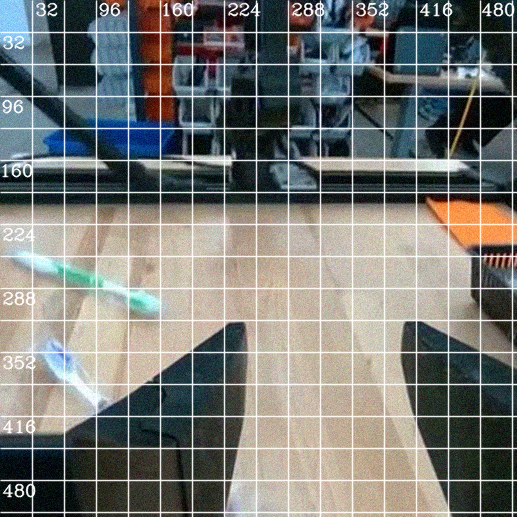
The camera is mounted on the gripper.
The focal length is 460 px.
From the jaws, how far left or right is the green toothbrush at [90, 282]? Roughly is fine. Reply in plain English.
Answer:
Just about 7 inches left.
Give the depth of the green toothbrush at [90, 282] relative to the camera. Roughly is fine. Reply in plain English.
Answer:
Roughly 17 inches from the viewpoint.
